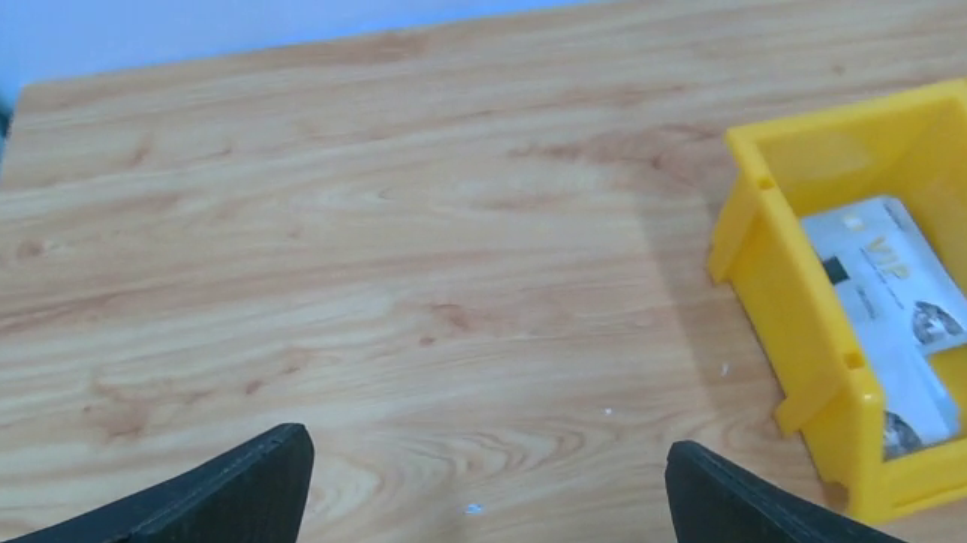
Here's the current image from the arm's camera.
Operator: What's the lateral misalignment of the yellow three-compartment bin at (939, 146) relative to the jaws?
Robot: Right 22.1 centimeters.
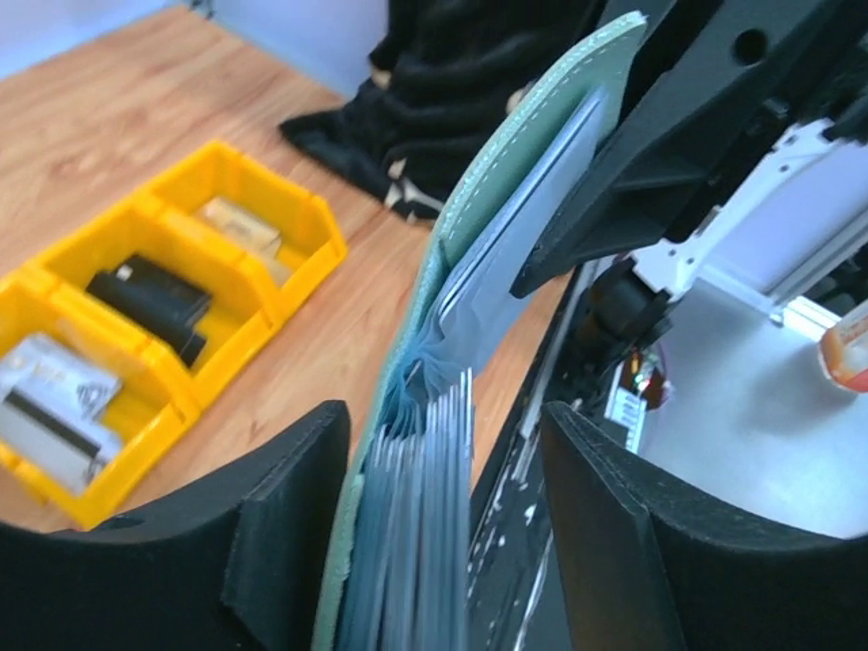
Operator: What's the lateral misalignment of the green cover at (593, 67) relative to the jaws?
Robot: Right 2.8 centimeters.
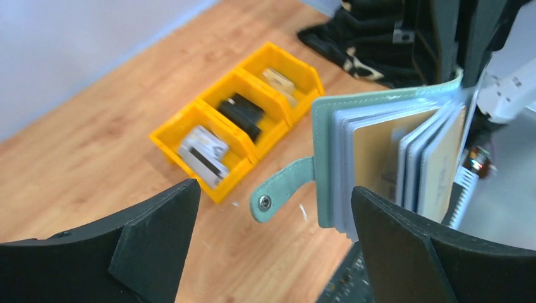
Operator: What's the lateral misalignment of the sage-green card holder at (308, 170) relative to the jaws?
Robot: Right 2.4 centimeters.
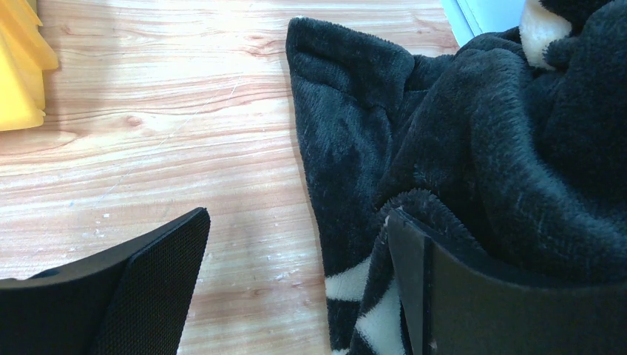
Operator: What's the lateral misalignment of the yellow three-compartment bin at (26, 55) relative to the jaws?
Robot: Left 15.1 centimeters.
